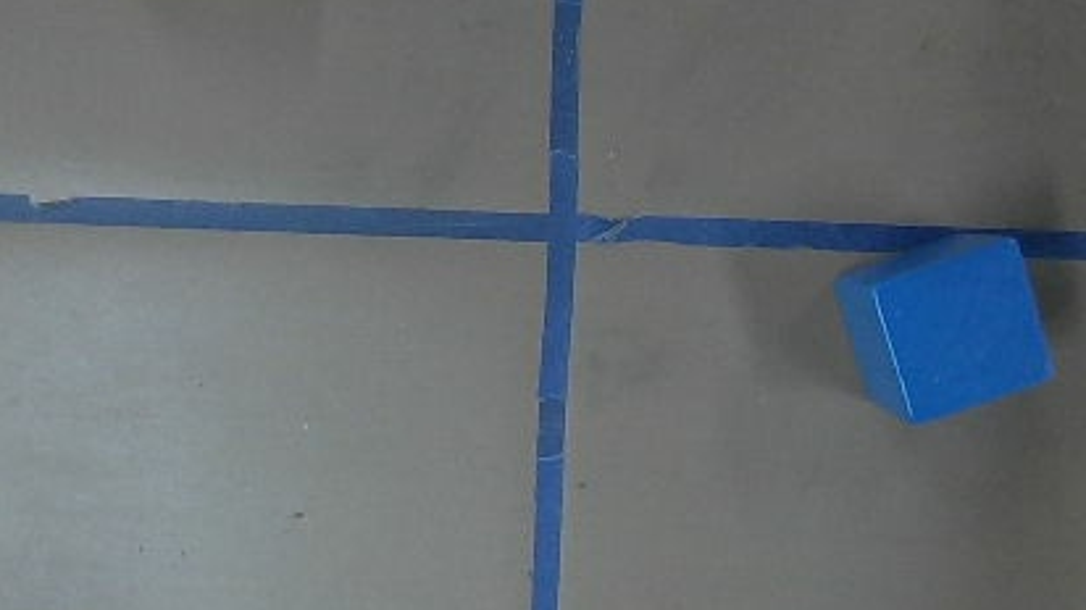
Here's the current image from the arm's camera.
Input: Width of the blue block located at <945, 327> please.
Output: Maybe 63 mm.
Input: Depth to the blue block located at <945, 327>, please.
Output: About 393 mm from the camera.
